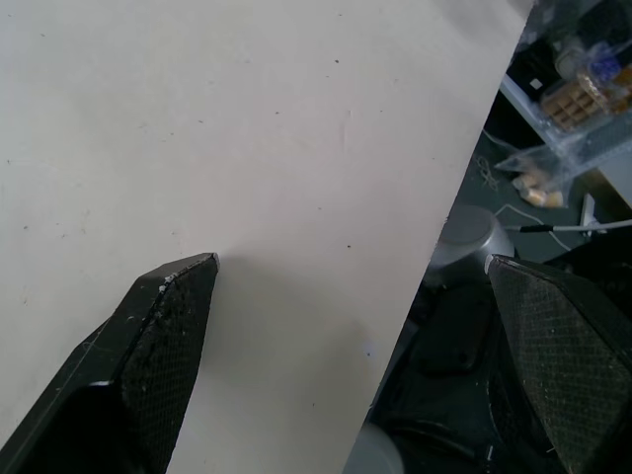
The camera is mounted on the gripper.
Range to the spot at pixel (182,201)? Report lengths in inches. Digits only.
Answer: 4.0
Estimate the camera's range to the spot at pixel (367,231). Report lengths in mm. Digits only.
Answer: 130
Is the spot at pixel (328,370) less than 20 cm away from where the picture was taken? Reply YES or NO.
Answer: YES
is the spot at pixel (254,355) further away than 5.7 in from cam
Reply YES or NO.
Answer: NO
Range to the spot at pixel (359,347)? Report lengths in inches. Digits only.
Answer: 4.4
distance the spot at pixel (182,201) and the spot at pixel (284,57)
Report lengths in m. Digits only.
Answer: 0.073
